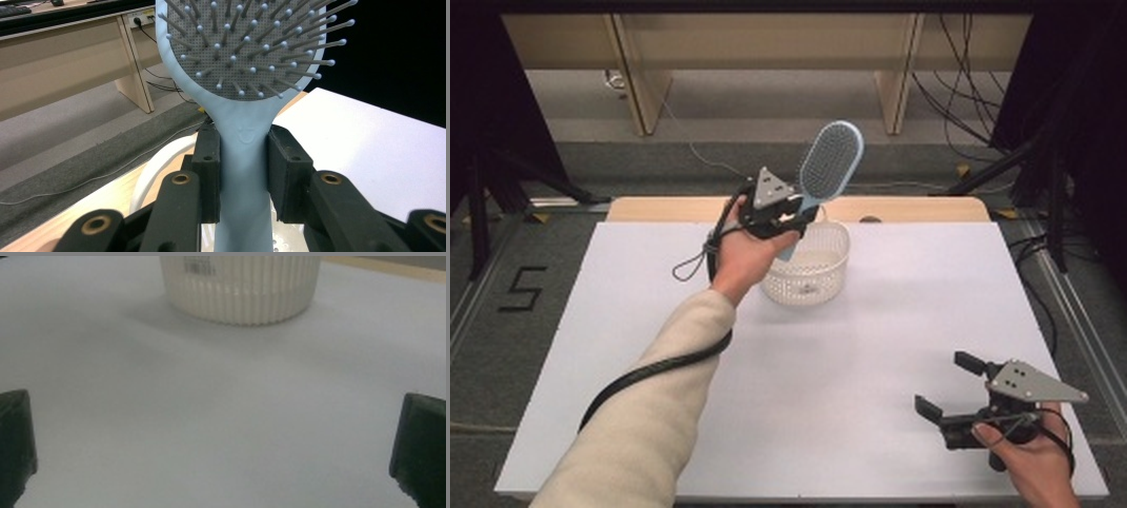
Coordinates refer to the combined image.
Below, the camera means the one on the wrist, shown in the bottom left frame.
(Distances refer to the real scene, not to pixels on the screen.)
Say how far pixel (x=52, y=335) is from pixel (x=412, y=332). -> ~31 centimetres
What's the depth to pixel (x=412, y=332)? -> ~32 centimetres
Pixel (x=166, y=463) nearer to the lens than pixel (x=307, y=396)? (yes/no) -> Yes
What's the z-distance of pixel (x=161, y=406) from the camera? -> ~25 centimetres
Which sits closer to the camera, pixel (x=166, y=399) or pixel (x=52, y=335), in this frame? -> Pixel (x=166, y=399)
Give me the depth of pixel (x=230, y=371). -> ~28 centimetres
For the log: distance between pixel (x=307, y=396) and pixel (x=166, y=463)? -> ~11 centimetres
